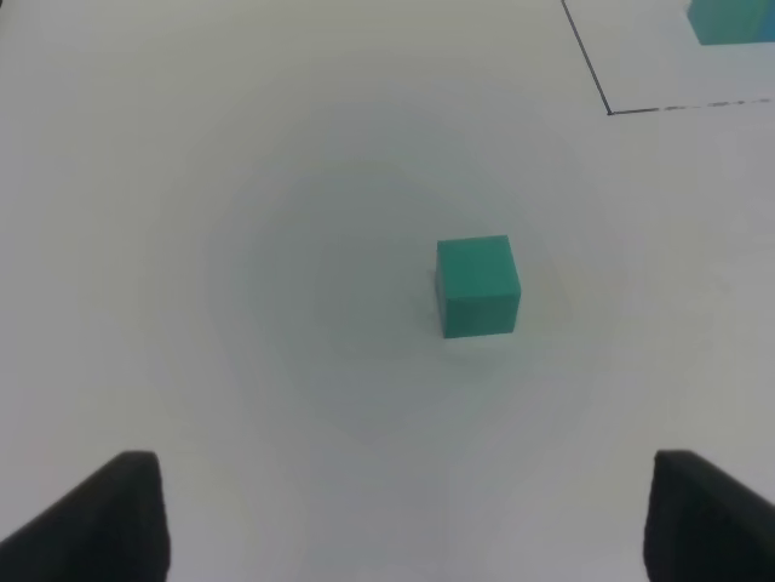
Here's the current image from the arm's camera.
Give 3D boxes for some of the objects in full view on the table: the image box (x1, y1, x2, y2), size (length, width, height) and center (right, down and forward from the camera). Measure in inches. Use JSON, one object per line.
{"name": "green cube", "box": [436, 235, 521, 338], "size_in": [1.7, 1.6, 1.7], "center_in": [1.9, 0.0, 16.4]}

